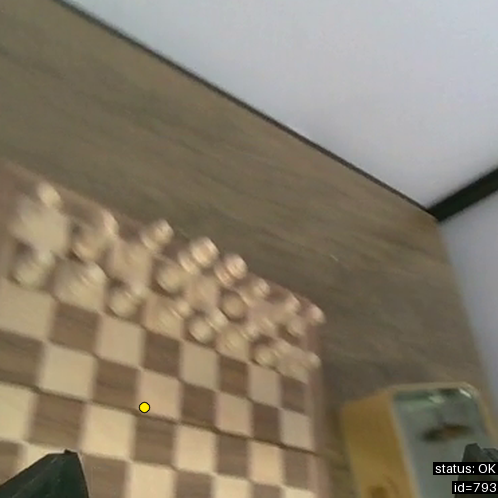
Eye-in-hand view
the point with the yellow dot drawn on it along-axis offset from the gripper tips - 19 centimeters
